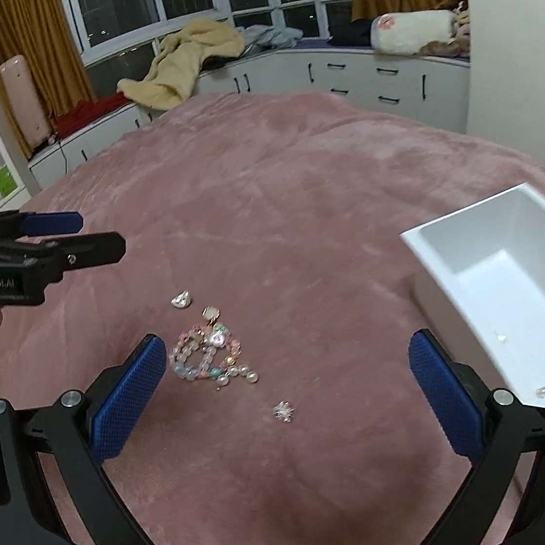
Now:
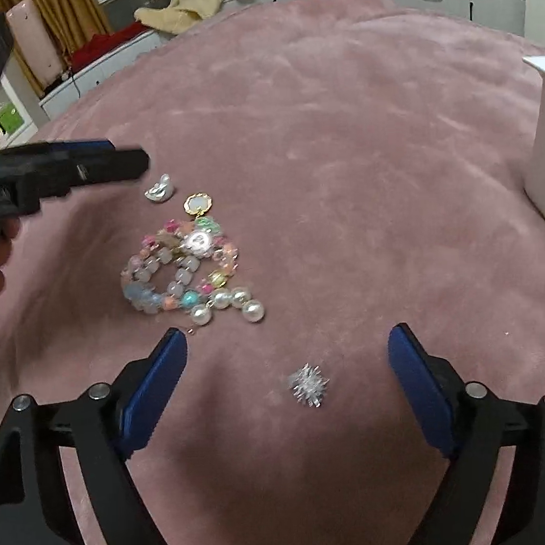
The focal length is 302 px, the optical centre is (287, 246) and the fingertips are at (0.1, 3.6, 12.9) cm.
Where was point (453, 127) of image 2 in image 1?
[371, 254]
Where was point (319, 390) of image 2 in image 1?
[289, 413]
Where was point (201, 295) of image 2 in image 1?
[222, 369]
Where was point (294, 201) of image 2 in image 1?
[269, 314]
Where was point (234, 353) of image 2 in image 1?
[242, 399]
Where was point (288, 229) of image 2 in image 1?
[267, 331]
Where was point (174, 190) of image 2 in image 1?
[191, 300]
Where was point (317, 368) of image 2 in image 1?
[287, 402]
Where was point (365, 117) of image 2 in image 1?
[312, 250]
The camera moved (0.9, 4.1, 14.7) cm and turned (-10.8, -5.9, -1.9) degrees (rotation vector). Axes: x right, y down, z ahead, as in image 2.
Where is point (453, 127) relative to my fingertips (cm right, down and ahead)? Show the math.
Match in image 1: (371, 254)
Lens distortion: too large to triangulate
Estimated depth ≈ 20.0 cm
Right of the camera ≈ 13.1 cm
Down from the camera ≈ -9.5 cm
From the fingertips = (right, down, depth) − fingertips = (13.1, -9.5, 20.0) − (0.1, 3.6, 12.9) = (13.0, -13.1, 7.1) cm
Between the fingers? no
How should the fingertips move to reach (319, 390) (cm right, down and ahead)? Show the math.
Match in image 1: (289, 413)
Lens distortion: too large to triangulate
Estimated depth ≈ 12.4 cm
Right of the camera ≈ 1.4 cm
Down from the camera ≈ 6.4 cm
From the fingertips = (right, down, depth) − fingertips = (1.4, 6.4, 12.4) − (0.1, 3.6, 12.9) = (1.3, 2.8, -0.5) cm
Between the fingers? no
